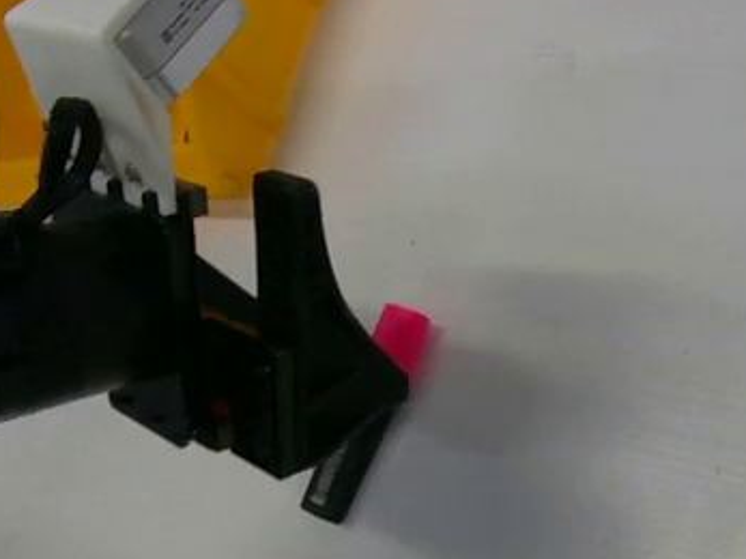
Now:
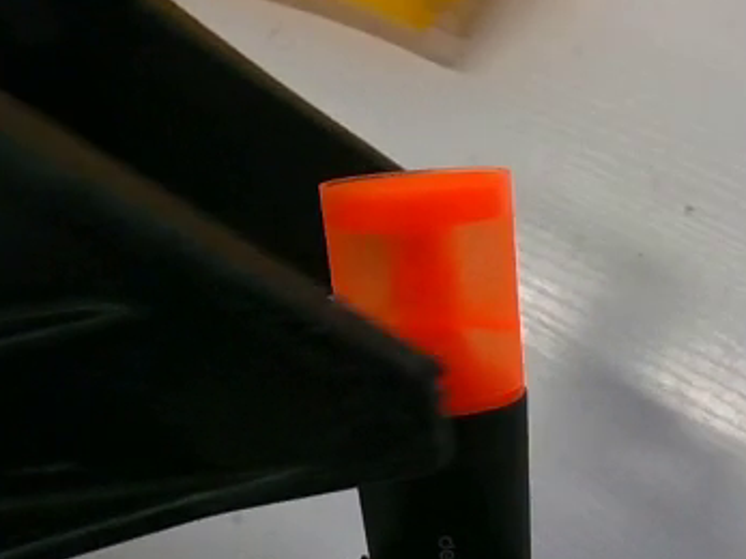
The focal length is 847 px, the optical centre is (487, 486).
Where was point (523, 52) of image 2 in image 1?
hidden
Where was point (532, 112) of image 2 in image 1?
hidden
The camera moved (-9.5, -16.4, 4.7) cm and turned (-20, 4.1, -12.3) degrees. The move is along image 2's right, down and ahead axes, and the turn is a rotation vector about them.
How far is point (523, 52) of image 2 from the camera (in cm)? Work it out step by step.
In image 1: hidden, so can't triangulate
Depth ≈ 32.5 cm
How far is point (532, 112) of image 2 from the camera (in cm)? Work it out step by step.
In image 1: hidden, so can't triangulate
Depth ≈ 32.3 cm
